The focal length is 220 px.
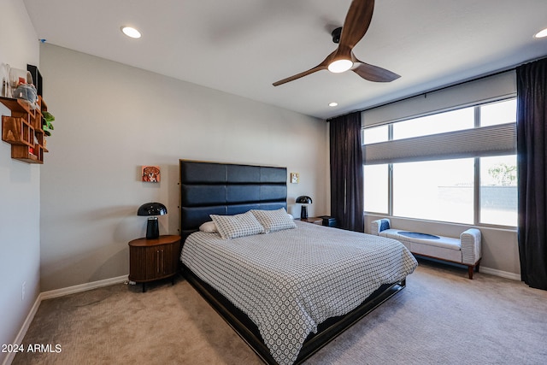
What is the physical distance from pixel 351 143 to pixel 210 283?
12.9ft

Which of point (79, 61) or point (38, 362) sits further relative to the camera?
point (79, 61)

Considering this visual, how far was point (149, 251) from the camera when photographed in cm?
267

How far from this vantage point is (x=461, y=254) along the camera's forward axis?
314 centimetres

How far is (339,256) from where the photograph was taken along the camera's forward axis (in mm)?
2084

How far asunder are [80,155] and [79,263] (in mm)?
1320

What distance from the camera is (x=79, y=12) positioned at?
6.79 ft

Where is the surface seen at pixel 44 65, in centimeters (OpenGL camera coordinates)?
(-259, 133, -251)

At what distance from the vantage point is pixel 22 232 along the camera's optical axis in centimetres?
195

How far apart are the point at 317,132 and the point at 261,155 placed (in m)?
1.78

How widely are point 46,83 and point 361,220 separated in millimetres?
5302

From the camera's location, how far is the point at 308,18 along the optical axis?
2.12 m

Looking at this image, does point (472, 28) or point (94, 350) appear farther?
point (472, 28)

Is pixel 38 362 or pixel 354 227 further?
pixel 354 227

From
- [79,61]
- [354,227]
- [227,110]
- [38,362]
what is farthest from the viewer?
[354,227]

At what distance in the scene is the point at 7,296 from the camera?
1.63 meters

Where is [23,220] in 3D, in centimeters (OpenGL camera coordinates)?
(-222, -33, -197)

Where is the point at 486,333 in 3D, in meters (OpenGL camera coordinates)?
(1.89, -1.34, -1.97)

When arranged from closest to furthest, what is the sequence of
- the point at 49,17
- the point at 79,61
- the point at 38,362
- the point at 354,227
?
the point at 38,362
the point at 49,17
the point at 79,61
the point at 354,227

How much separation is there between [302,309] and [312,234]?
1.58m

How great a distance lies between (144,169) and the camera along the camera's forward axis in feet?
10.0

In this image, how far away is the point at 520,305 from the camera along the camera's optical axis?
2.43m

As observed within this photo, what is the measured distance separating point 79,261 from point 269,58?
3423 mm
